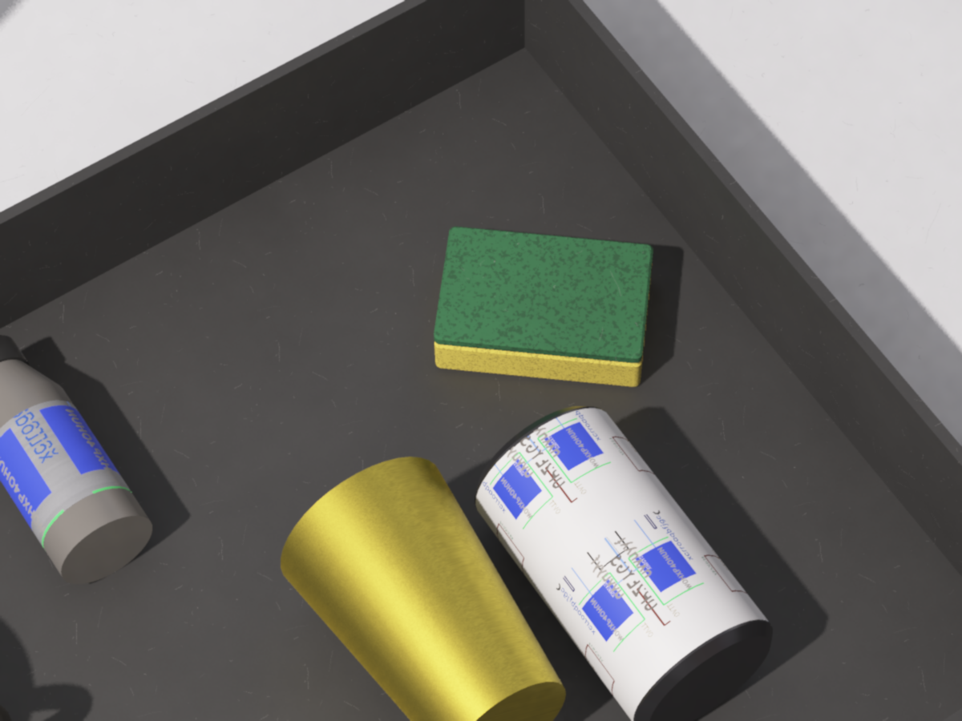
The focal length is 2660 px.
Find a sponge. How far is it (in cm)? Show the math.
Location: (543, 306)
Endpoints: (440, 296), (646, 316)
Span in pixels = √((646 - 440)² + (316 - 296)²) = 207 px
Actual span ≈ 8.8 cm
Distance = focal length × actual span / span in pixels = 2660 × 8.8 / 207 = 113.1 cm
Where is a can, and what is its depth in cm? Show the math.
Location: (622, 566)
Endpoints: (516, 434), (722, 700)
Span in pixels = √((722 - 516)² + (700 - 434)²) = 336 px
Actual span ≈ 13.3 cm
Distance = focal length × actual span / span in pixels = 2660 × 13.3 / 336 = 105.3 cm
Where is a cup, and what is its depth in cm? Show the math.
Location: (419, 598)
Endpoints: (353, 655), (497, 572)
Span in pixels = √((497 - 353)² + (655 - 572)²) = 166 px
Actual span ≈ 6.4 cm
Distance = focal length × actual span / span in pixels = 2660 × 6.4 / 166 = 102.6 cm
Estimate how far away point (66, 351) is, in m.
1.16
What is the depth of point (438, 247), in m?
1.18
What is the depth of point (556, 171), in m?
1.20
